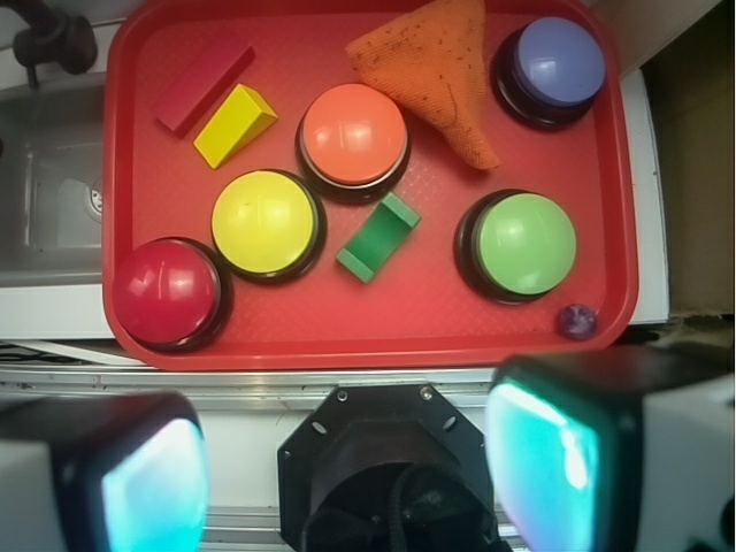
the orange button range from camera	26.0 cm
the orange button real width	7.0 cm
greater camera distance (the orange knitted cone-shaped cloth, the red tray)	the red tray
